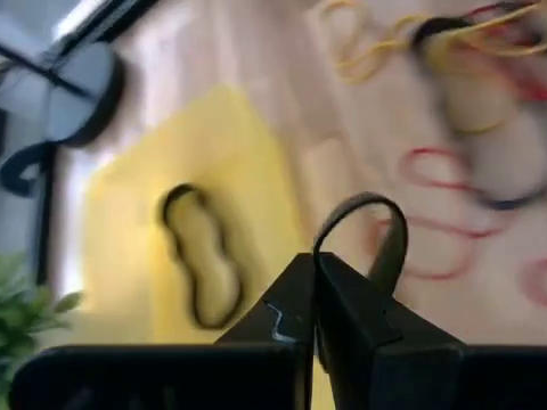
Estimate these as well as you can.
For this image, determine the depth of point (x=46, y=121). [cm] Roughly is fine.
54

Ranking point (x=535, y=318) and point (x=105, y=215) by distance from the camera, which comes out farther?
point (x=105, y=215)

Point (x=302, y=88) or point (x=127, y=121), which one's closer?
point (x=302, y=88)

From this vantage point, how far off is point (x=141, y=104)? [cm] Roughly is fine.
46

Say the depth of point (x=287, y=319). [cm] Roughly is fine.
7

